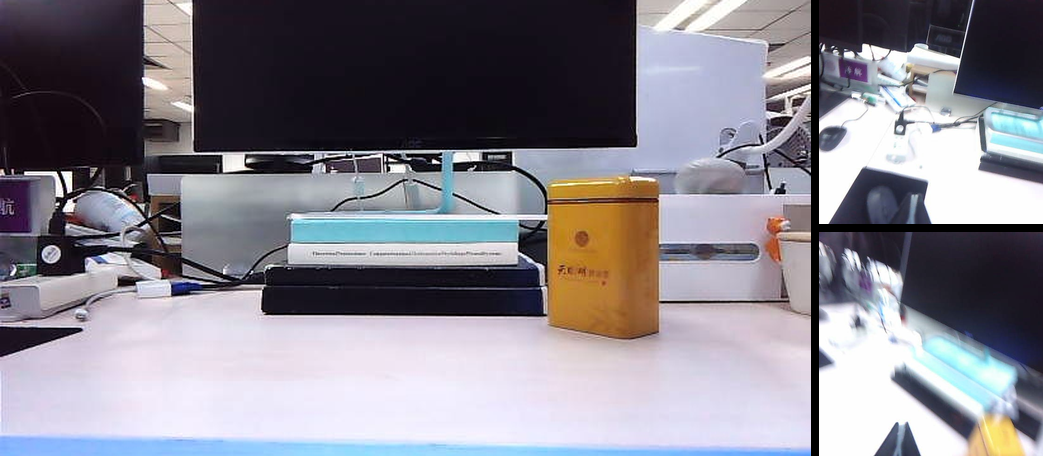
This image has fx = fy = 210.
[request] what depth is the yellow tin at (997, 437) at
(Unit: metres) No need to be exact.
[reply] 0.35
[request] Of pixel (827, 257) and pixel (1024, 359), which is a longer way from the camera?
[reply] pixel (827, 257)
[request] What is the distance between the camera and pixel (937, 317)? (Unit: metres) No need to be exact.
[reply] 0.58
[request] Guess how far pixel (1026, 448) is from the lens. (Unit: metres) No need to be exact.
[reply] 0.51
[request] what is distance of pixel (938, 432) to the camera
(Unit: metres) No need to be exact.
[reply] 0.49
